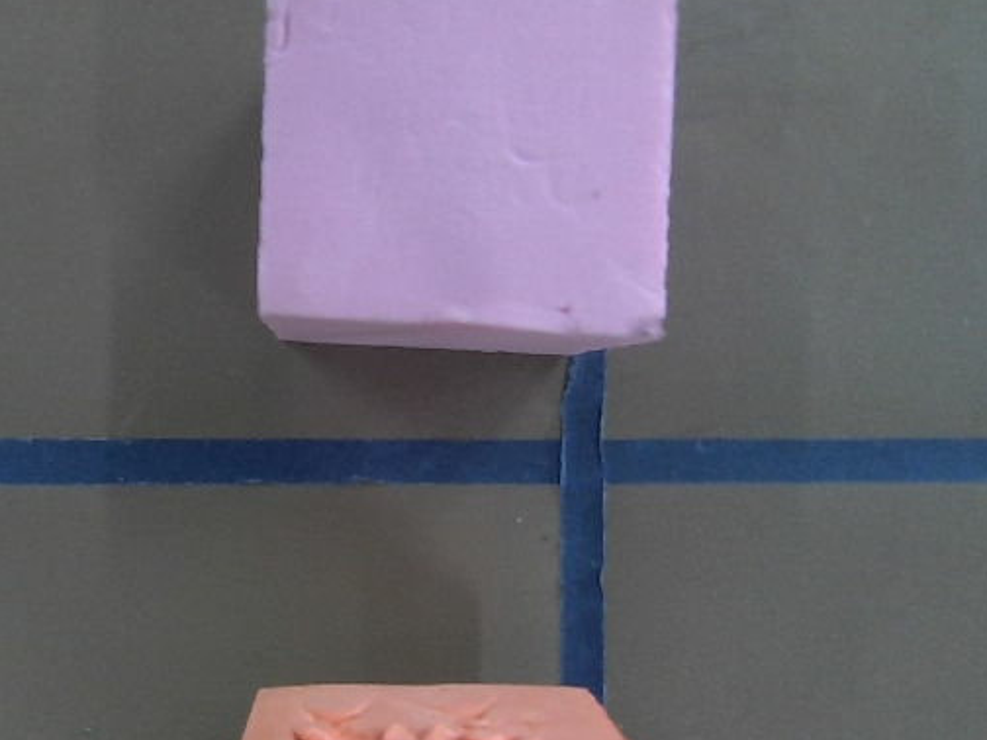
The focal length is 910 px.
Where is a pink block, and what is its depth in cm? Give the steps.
Position in the image: (463, 141)
Endpoints: (263, 137), (671, 152)
Span in pixels = sqrt((671 - 263)^2 + (152 - 137)^2) = 408 px
Physical span: about 6.1 cm
Distance = focal length * physical span / span in pixels = 910 * 6.1 / 408 = 13.6 cm
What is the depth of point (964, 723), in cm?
20.3
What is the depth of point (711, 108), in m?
0.20
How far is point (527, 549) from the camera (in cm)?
19.7
